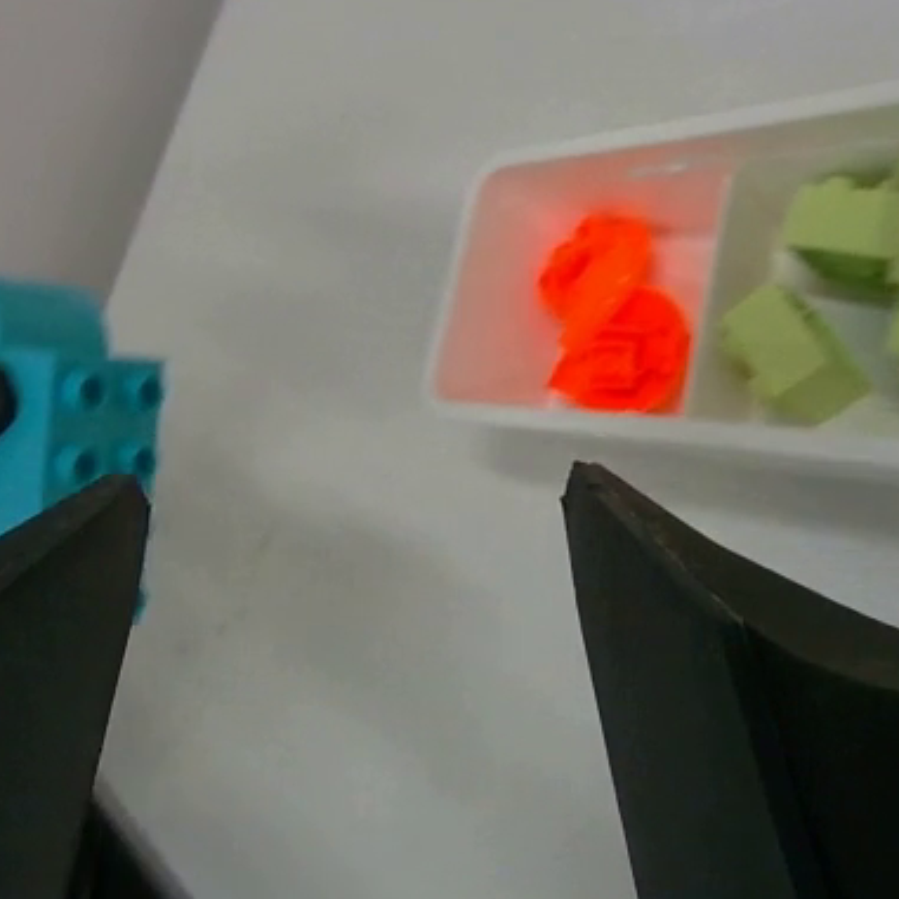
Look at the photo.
Q: How far are the fingers' ends from the held cyan brick at 41,414? [centimeters] Answer in a sentence.
A: The distance from the fingertips to the held cyan brick at 41,414 is 8.1 cm.
Q: Check whether the tray at 760,444 sits less than 5.6 cm away from the jaw tips.
A: no
